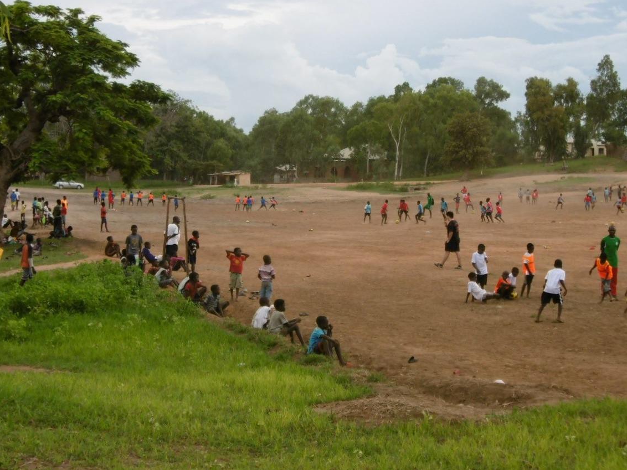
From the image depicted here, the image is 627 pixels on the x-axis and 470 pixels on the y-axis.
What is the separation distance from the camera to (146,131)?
1204 inches

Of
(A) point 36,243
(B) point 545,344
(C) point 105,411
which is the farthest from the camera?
(A) point 36,243

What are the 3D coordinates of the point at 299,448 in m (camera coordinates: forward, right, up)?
(7.42, -0.15, -2.23)

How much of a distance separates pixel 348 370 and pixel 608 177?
6087 centimetres

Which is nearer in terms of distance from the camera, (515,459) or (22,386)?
(515,459)

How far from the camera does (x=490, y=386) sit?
31.5 ft

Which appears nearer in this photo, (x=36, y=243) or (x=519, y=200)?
(x=36, y=243)

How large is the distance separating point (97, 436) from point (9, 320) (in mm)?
6579

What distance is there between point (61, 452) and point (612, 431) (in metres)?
5.62

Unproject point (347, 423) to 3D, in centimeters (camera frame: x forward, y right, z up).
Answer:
(814, 39, -217)

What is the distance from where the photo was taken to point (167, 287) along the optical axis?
703 inches

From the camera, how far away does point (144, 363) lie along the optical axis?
11.5 meters

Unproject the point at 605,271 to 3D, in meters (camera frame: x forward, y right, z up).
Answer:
(16.94, 7.04, -0.88)

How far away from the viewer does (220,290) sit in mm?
19047

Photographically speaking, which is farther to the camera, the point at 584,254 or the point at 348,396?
the point at 584,254

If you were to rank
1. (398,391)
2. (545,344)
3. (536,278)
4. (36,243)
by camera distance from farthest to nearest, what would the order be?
1. (36,243)
2. (536,278)
3. (545,344)
4. (398,391)

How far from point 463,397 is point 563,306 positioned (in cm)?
788

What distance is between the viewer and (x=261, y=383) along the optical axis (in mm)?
9875

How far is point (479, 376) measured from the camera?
435 inches

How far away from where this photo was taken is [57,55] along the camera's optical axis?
89.9 ft

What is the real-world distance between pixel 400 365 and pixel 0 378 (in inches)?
241

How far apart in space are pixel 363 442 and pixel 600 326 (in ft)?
29.2

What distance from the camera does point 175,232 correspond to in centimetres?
2118
